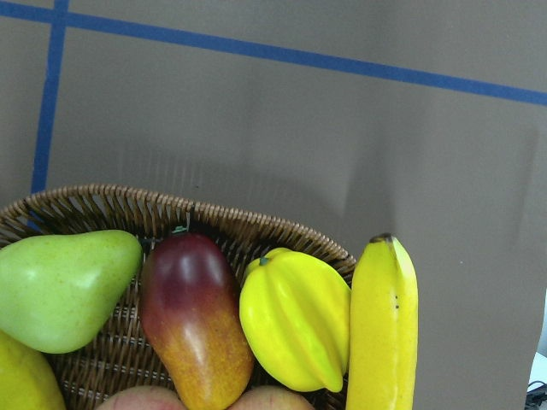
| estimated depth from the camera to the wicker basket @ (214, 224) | 26.1 cm |
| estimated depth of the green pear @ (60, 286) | 22.1 cm |
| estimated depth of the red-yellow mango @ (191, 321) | 23.1 cm |
